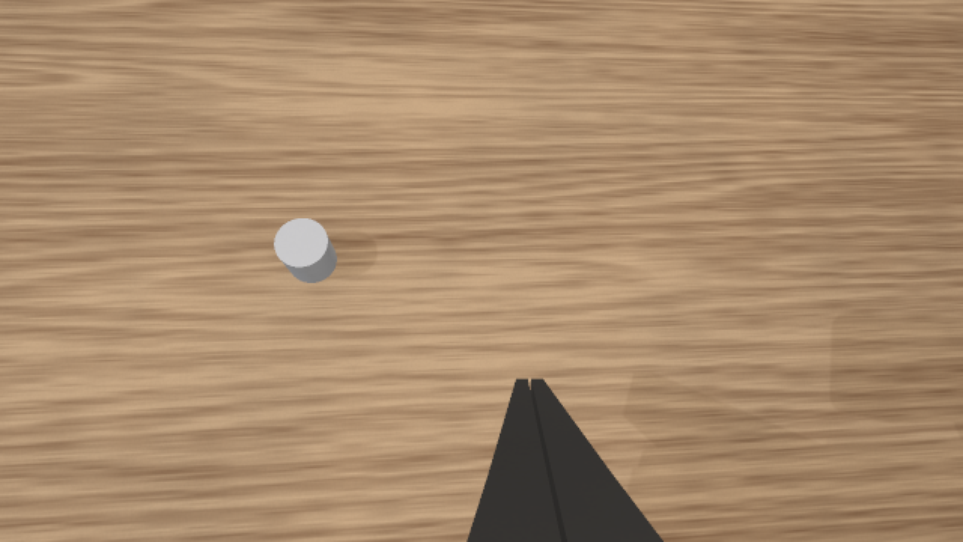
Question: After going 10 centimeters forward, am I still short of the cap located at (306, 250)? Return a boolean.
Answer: false

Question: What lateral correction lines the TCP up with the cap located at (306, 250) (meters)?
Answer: 0.069 meters left

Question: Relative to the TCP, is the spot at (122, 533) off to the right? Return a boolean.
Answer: false

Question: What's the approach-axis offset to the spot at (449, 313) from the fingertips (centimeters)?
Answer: approximately 6.8 centimeters

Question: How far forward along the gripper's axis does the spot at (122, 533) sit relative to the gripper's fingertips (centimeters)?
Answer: approximately 2.5 centimeters

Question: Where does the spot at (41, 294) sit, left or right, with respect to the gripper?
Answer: left

